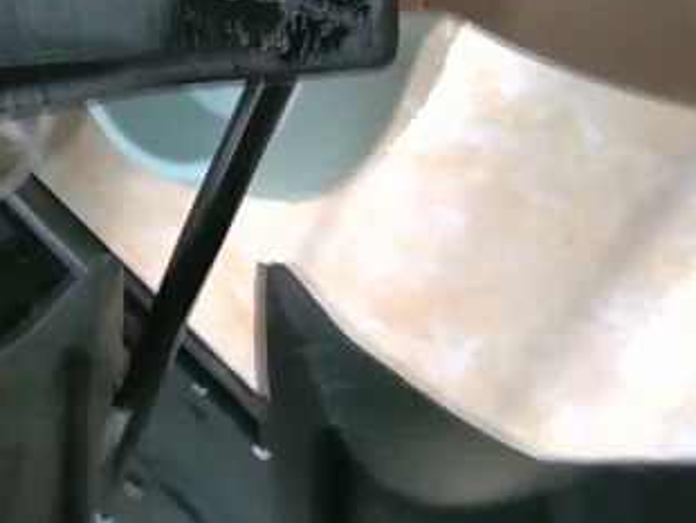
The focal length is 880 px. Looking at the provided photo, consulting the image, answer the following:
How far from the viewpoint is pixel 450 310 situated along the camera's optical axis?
35.4 cm

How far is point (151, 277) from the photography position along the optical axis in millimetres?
447

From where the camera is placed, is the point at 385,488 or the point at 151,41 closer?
the point at 385,488

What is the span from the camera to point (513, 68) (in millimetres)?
322

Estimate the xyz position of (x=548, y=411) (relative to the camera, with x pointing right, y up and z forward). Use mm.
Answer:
(71, -53, 339)

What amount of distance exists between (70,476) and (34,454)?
0.035 ft

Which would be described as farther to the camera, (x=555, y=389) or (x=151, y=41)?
(x=555, y=389)

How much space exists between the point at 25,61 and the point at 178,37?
0.019m

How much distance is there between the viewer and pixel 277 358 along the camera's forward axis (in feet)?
0.362

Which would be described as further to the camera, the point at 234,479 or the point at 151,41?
the point at 234,479

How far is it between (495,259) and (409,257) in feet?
0.118

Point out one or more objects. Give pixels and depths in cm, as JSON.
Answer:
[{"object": "thin black pole", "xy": [218, 182], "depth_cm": 11.9}]

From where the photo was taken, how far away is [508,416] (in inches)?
13.71

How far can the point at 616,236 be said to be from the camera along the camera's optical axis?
0.313 metres

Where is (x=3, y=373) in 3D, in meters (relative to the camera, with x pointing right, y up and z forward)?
(-0.037, -0.012, 0.093)

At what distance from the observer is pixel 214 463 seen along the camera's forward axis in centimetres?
43.9

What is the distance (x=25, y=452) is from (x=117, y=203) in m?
0.395

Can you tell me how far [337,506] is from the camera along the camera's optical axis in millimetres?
66
